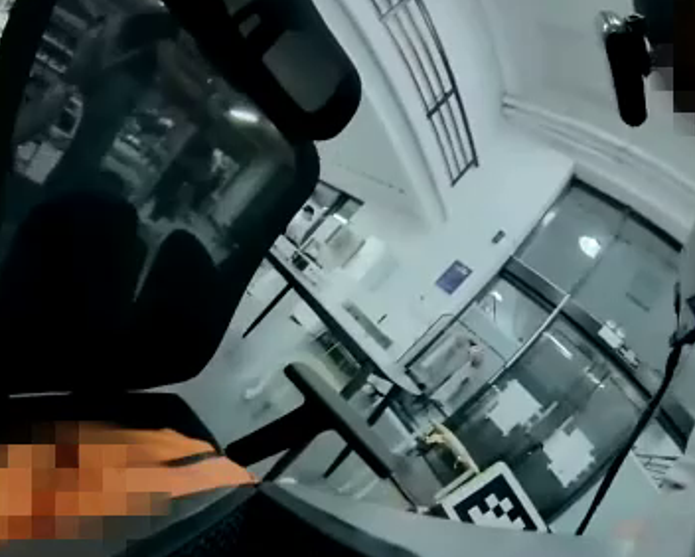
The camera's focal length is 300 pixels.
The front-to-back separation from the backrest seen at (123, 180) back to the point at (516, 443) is 295 centimeters.
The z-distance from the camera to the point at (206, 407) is 122 centimeters.
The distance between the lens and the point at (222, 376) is 156 centimeters.
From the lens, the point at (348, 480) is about 158 centimeters away.
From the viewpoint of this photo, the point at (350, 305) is 449 centimeters away.
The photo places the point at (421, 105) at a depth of 345 centimeters.
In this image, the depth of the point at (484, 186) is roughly 454 centimeters.
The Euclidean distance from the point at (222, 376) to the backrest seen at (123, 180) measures 154 centimeters.
